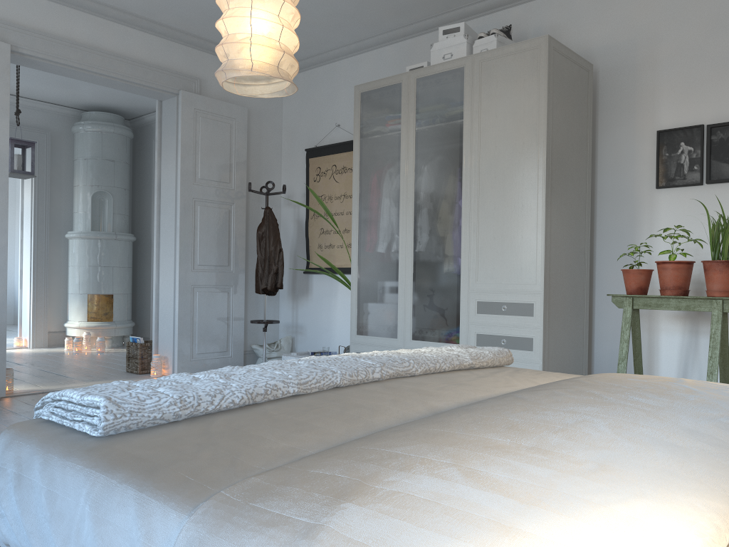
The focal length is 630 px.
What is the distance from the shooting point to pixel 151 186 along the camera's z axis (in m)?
7.78

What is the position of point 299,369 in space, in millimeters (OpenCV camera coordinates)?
(-155, 201, 1505)

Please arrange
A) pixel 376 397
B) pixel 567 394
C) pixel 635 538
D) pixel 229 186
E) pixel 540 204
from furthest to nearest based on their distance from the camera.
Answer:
pixel 229 186 > pixel 540 204 > pixel 376 397 > pixel 567 394 > pixel 635 538

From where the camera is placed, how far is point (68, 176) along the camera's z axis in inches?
296

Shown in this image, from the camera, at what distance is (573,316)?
12.2ft

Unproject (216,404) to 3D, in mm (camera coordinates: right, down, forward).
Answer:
(-293, 236, 1244)

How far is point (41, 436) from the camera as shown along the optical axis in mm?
1162

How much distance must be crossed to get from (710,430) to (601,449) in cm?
25

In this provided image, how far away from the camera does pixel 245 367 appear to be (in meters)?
1.54

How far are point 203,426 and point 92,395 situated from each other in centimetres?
21

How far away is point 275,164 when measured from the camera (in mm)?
5959

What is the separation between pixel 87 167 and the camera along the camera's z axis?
23.7 feet

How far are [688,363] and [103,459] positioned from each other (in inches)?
137

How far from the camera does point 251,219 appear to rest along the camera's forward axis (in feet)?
18.9

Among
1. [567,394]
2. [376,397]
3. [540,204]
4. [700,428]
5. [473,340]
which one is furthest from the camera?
[473,340]

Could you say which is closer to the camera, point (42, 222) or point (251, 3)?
point (251, 3)

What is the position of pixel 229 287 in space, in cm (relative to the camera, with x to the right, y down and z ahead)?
(-117, 2, 549)

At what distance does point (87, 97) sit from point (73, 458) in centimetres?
692

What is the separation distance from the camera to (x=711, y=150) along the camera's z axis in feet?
11.6

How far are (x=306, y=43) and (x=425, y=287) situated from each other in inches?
99.2

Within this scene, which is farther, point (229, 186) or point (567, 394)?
point (229, 186)

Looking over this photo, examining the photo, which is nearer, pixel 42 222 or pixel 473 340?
pixel 473 340

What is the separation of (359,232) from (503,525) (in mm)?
6700
